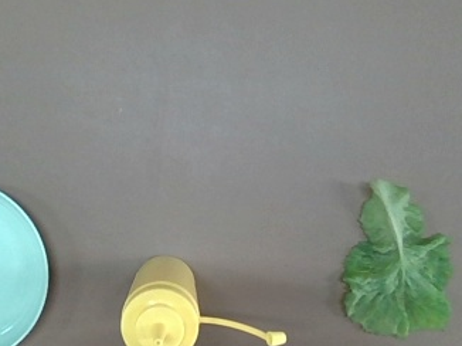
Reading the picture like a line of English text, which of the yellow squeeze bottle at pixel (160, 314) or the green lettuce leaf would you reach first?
the yellow squeeze bottle

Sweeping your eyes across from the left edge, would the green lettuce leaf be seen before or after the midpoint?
after

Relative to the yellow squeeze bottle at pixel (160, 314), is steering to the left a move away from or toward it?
toward

